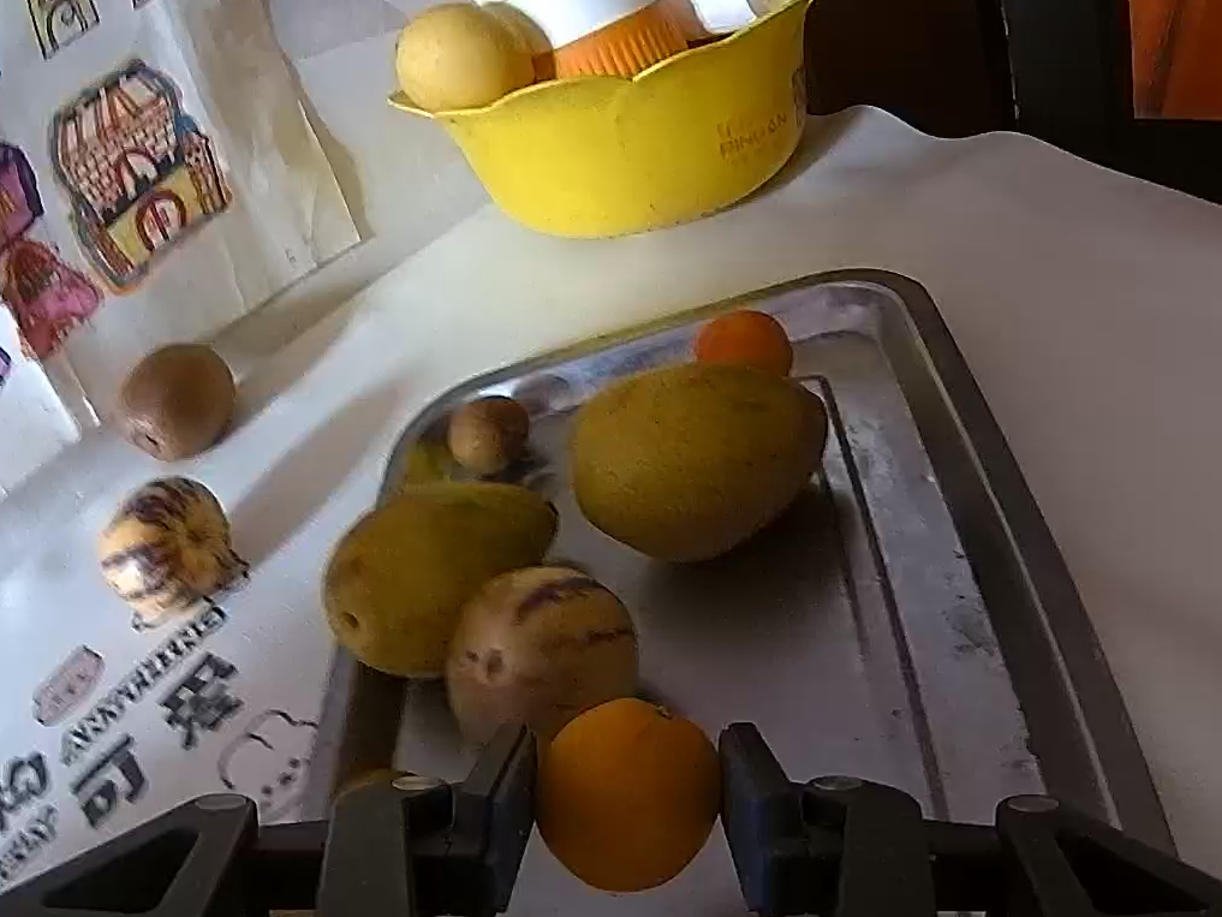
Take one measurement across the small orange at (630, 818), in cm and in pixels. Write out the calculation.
Real span ~ 3.0 cm
Endpoints: (630, 697), (630, 892)
Apparent span = 892 - 697 = 195 px
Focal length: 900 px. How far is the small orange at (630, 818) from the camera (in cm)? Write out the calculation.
Distance = focal length * real span / apparent span = 900 * 3.0 / 195 = 13.8 cm
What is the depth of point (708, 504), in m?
0.230
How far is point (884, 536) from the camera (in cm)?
23.9
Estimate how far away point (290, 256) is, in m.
0.443
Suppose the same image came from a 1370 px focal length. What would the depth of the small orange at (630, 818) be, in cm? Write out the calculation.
Distance = focal length * real span / apparent span = 1370 * 3.0 / 195 = 21.1 cm
